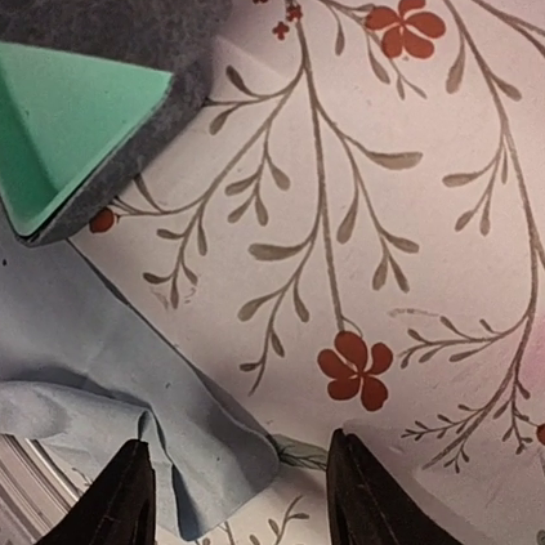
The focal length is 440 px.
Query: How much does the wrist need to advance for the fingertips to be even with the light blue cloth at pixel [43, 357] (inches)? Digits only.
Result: 1.8
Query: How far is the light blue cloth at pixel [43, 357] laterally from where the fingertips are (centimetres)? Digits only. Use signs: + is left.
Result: 6.9
